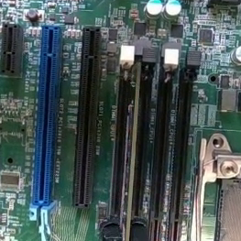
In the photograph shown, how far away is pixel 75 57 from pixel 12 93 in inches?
1.51

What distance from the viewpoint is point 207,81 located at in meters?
0.190

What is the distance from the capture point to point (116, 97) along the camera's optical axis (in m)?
0.189

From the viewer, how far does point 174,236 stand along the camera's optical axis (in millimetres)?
187

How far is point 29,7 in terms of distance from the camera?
0.188 metres

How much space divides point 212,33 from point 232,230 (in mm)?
102

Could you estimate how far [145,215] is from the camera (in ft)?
0.617

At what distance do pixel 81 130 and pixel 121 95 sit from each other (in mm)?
27

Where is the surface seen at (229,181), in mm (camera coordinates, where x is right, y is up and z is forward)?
(56, -32, 189)

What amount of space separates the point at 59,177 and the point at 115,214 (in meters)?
0.036

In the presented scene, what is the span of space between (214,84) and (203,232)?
0.252 feet

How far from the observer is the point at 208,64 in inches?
7.48

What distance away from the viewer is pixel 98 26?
0.601 feet

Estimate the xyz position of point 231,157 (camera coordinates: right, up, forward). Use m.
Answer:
(0.056, -0.019, 0.187)

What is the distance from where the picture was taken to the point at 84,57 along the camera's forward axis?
0.181 metres

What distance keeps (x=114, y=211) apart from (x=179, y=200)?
34mm

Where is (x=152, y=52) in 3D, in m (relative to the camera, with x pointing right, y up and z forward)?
(0.015, 0.032, 0.171)

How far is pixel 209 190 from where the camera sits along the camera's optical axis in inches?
7.45
